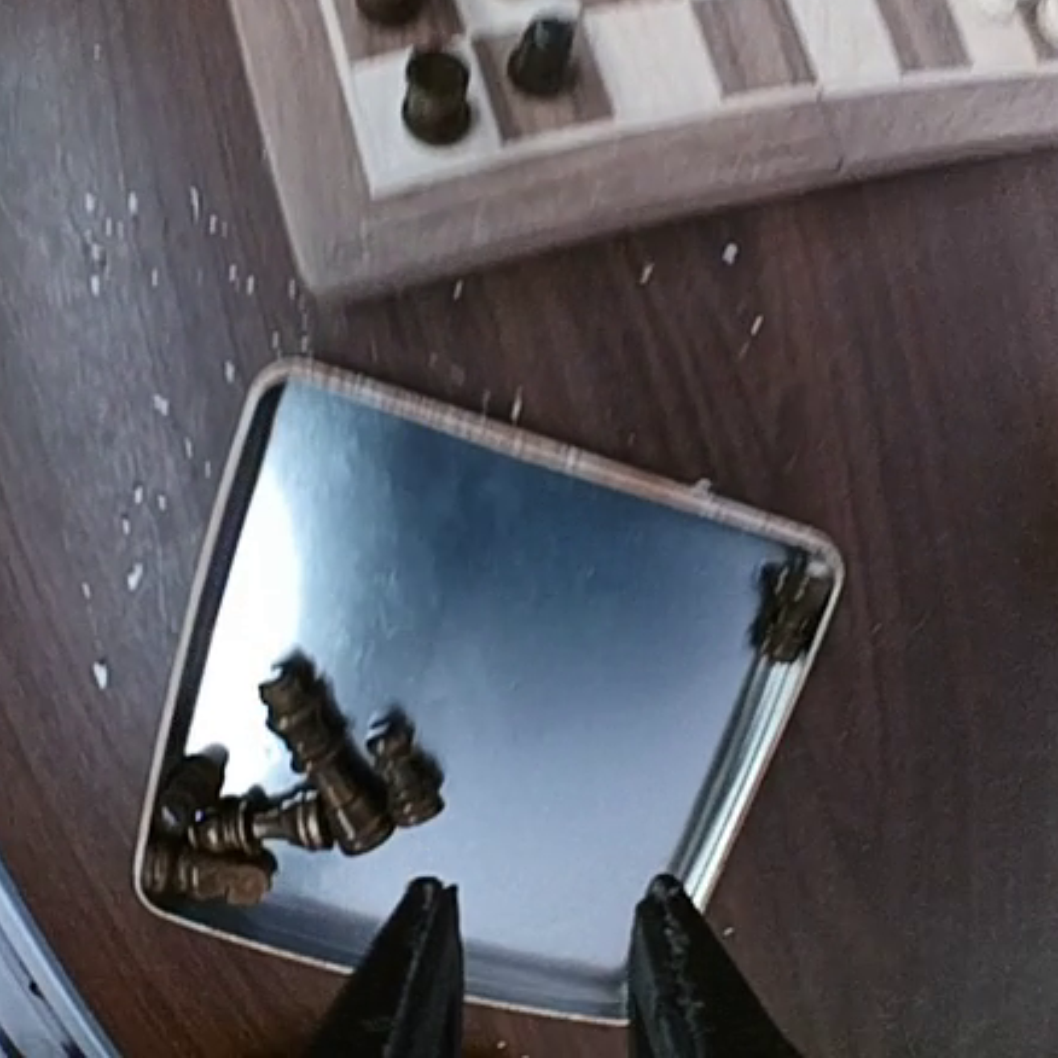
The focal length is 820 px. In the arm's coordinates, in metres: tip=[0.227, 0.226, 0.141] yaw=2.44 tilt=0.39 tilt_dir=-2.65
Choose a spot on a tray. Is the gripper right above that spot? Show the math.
Tray: pixel (520, 626)
Going straight down, the gripper lands at: (472, 649)
Offset right in the picture ≈ 0.013 m
Offset up in the picture ≈ 0.006 m
Picture right, in the arm's axes = (cos(yaw), sin(yaw)) = (cos(2.44), sin(2.44)) = (-0.764, 0.645)
Picture up, in the arm's axes = (-sin(yaw), cos(yaw)) = (-0.645, -0.764)
Move = offset right * picture right + offset up * picture up = 0.013 * (-0.764, 0.645) + 0.006 * (-0.645, -0.764) = (-0.014, 0.004) m
Goal = tip + move = (0.227, 0.226) + (-0.014, 0.004) = (0.213, 0.230) m
Length of the move = sqrt((-0.014)^2 + 0.004^2) = 0.015 m
Lined up (within 0.02 m)? 0.015 < 0.02, so yes
